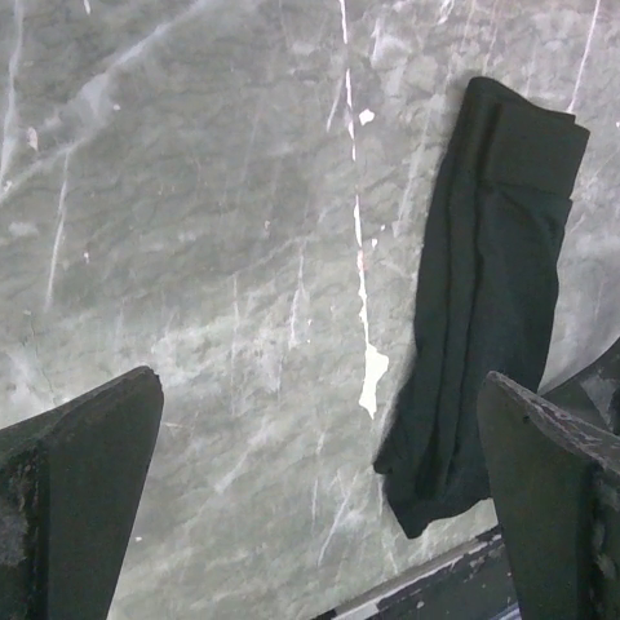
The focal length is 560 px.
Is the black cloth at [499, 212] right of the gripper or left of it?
Right.
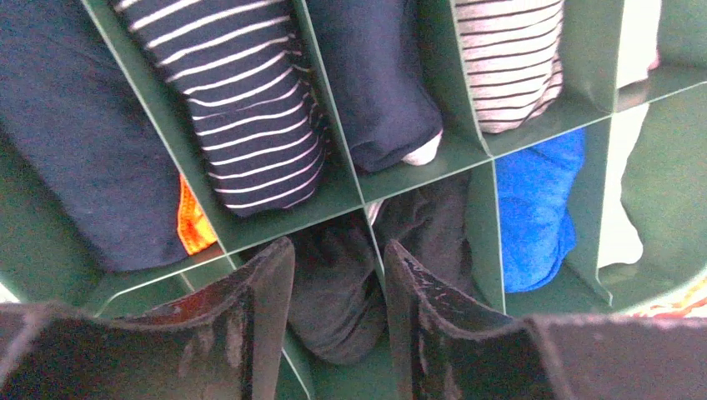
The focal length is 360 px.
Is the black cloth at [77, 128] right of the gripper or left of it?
Left.
